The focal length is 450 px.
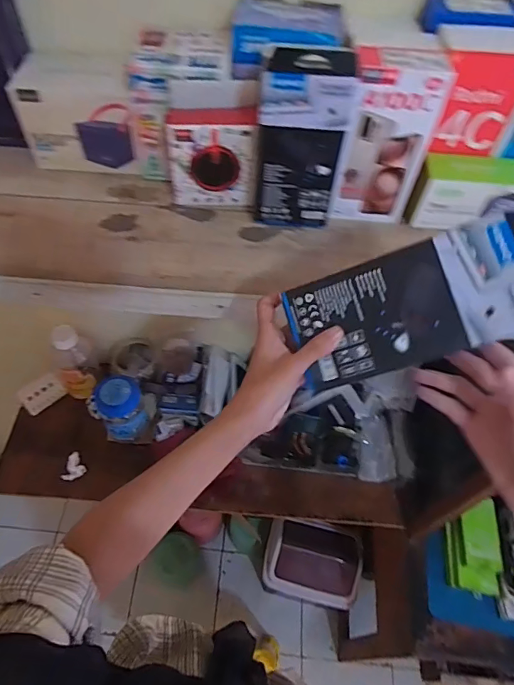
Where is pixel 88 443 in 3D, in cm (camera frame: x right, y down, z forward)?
(-38.1, 22.7, 100.2)

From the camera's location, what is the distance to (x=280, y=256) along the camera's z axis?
0.540 m

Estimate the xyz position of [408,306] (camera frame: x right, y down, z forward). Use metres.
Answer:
(0.119, -0.028, 0.367)

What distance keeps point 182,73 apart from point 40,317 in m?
1.332

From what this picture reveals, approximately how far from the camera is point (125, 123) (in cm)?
55.5

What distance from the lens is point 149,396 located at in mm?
1049

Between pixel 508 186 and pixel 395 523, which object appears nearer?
pixel 508 186

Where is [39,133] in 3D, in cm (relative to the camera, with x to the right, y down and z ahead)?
(-27.3, -26.1, 56.0)

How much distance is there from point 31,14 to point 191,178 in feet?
0.929

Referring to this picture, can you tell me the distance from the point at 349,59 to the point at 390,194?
17.1 cm

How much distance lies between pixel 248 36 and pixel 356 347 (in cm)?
36.1

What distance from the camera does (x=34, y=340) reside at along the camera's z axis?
1617 millimetres

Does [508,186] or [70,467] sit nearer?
[508,186]

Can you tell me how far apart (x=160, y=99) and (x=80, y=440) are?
2.457 ft

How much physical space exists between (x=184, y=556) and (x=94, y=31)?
4.475 ft

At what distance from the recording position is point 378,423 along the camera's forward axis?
3.488ft

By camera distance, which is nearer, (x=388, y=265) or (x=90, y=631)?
(x=90, y=631)

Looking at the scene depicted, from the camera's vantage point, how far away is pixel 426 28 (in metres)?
0.512

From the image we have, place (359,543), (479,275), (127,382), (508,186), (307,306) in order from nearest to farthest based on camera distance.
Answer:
(479,275) < (307,306) < (508,186) < (127,382) < (359,543)

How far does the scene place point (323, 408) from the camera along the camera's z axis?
0.991 m

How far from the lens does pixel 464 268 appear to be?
14.03 inches

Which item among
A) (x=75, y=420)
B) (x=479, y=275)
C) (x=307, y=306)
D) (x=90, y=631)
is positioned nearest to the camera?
(x=90, y=631)

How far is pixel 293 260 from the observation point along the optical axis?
1.756 feet
